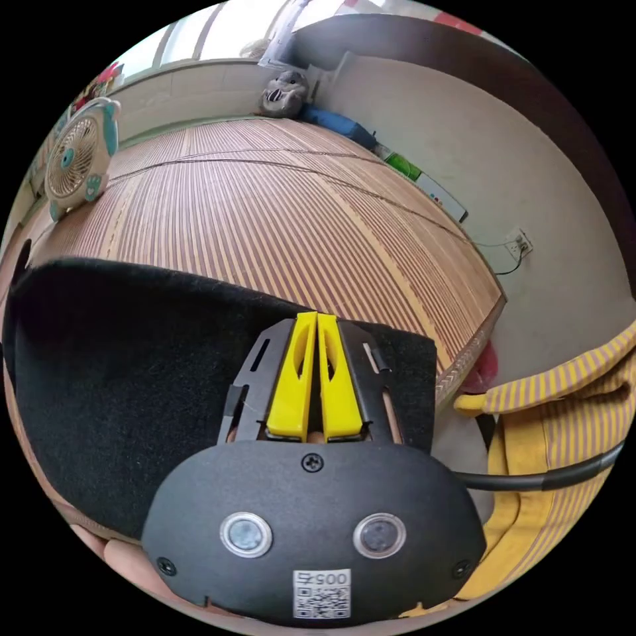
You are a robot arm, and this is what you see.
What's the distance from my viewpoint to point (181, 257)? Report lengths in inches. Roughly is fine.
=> That's 8 in.
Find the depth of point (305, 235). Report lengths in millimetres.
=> Somewhere near 290 mm.
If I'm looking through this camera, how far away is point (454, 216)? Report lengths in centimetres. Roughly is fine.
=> I'd say 76 cm.
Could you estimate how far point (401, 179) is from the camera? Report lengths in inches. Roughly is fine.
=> Looks like 25 in.
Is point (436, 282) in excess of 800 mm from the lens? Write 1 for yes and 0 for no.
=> 0
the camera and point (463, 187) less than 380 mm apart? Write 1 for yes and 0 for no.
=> 0
